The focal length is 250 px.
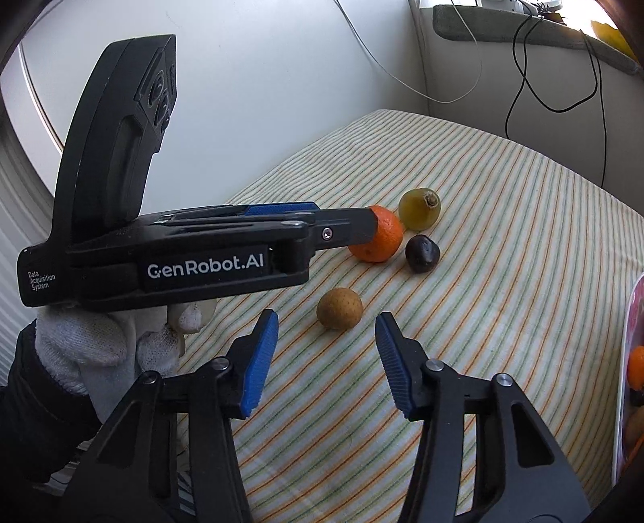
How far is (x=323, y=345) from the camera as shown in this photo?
142 millimetres

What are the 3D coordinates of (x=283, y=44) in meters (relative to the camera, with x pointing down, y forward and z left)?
(-0.274, 0.234, 0.052)

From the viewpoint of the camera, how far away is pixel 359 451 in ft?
0.31

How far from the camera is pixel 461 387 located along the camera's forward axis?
0.200ft

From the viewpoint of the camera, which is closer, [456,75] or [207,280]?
[207,280]

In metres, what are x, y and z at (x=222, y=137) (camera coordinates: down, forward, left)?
(-0.141, 0.259, 0.122)

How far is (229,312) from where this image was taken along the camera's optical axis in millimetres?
177

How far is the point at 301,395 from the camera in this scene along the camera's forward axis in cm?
12.4

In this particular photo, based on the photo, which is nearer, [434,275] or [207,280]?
[207,280]

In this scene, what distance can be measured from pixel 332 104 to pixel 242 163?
166 millimetres

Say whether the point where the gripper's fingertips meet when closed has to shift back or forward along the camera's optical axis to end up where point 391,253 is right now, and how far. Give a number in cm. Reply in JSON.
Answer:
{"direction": "forward", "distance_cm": 3.0}

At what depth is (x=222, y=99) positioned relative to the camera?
23.2 cm

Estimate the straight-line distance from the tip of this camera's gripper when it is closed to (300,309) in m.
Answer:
0.04

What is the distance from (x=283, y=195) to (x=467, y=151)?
0.690 feet

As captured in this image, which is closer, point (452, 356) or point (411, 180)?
point (452, 356)

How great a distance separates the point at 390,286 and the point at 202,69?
295 mm

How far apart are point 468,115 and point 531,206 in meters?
0.36

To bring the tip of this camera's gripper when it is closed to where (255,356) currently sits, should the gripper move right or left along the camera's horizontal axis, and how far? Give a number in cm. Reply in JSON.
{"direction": "left", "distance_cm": 2.6}

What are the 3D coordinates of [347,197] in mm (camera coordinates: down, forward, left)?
(-53, 227, -22)

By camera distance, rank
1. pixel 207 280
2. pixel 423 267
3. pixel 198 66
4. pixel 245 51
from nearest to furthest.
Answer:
pixel 207 280, pixel 423 267, pixel 198 66, pixel 245 51

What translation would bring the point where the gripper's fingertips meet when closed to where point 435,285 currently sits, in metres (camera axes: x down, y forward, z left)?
(-0.017, 0.017, -0.070)

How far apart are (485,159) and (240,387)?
0.922ft

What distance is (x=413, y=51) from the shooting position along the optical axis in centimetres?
35.7

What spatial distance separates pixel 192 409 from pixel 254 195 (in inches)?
10.42

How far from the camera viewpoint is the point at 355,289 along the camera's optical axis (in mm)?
161

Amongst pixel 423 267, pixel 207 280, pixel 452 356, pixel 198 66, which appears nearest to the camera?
pixel 207 280

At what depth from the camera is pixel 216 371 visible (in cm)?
7.0
